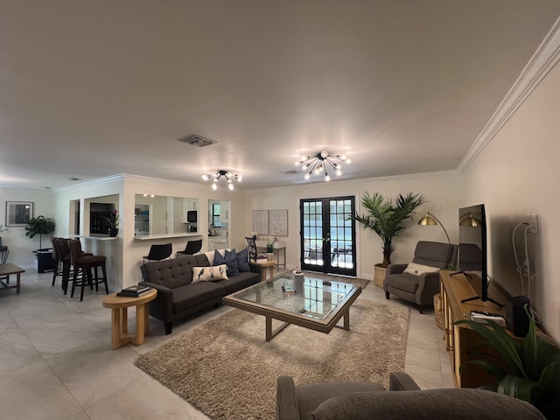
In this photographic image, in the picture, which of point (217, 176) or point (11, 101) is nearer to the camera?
point (11, 101)

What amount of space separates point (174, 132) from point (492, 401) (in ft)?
9.15

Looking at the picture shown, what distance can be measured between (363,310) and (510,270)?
1.94 m

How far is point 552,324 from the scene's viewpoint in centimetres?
144

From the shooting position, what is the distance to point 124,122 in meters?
2.14

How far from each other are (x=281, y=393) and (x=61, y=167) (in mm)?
4900

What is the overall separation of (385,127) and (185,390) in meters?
3.02

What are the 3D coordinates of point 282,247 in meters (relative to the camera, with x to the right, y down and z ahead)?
(0.06, 1.05, 6.50)

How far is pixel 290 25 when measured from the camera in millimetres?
1099

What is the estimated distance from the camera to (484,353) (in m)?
1.46

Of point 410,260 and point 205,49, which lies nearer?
point 205,49

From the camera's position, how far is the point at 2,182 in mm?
5535

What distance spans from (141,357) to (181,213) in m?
6.23

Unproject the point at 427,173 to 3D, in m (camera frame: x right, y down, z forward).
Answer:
(3.02, -0.74, 4.71)

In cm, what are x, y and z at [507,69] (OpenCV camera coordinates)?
(143, -88, 144)

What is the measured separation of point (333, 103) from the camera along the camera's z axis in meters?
1.83

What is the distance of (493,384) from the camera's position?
4.93ft

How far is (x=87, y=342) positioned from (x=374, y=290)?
14.9 ft

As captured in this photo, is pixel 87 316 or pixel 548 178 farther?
pixel 87 316

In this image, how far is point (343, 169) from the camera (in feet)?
13.8

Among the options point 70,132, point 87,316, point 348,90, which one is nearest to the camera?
point 348,90

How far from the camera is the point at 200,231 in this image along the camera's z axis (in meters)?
6.00

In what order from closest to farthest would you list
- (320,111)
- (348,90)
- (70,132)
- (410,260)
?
(348,90) < (320,111) < (70,132) < (410,260)
